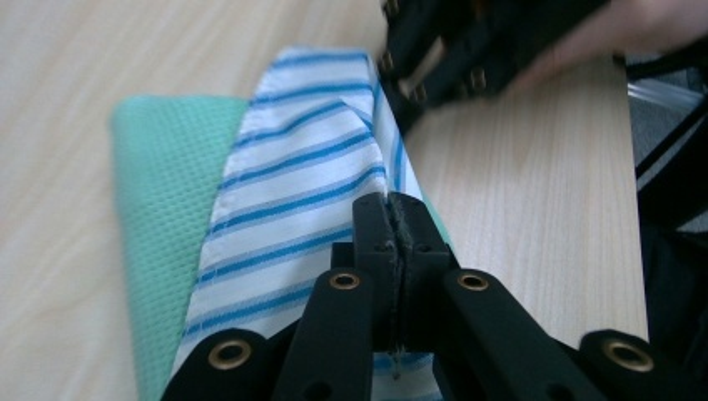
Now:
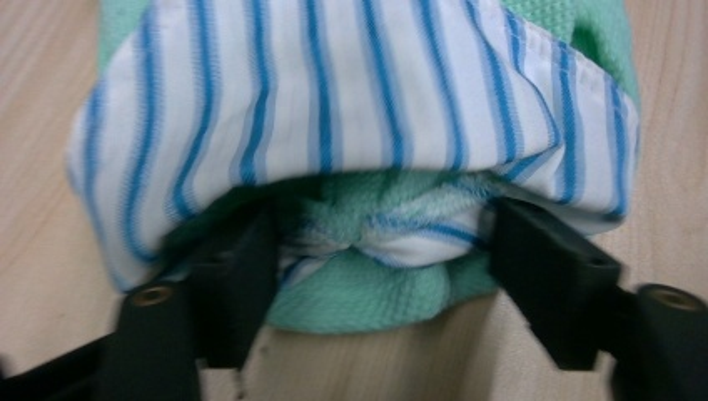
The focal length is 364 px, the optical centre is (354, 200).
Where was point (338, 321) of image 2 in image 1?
out of view
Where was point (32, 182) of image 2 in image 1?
out of view
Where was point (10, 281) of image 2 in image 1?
out of view
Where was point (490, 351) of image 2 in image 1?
out of view
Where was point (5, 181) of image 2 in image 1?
out of view
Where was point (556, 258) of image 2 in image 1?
on the gripper
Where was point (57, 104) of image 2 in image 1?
out of view
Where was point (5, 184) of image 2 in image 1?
out of view
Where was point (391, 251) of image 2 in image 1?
out of view
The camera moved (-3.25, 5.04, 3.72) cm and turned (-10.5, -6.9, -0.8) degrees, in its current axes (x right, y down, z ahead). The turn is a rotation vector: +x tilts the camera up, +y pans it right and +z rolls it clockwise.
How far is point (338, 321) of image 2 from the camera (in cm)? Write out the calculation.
In image 1: out of view, so can't triangulate
Estimated depth ≈ 9.1 cm
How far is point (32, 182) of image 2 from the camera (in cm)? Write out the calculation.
In image 1: out of view, so can't triangulate
Estimated depth ≈ 11.4 cm
